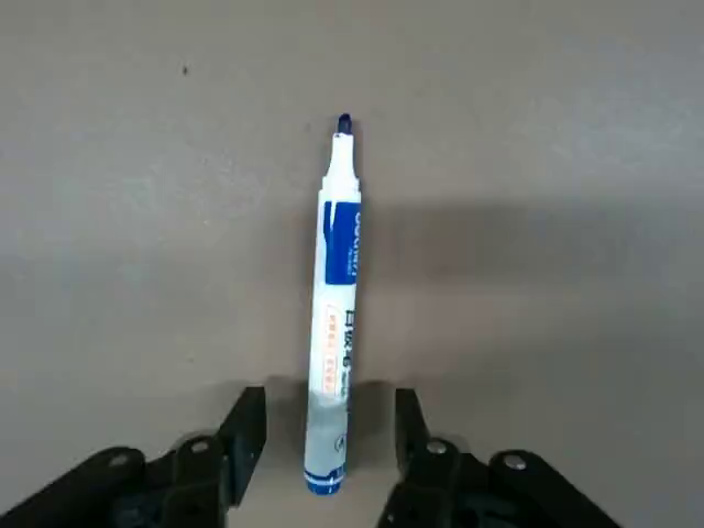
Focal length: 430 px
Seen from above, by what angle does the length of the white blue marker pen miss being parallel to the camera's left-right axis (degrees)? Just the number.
86
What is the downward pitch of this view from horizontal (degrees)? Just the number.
84
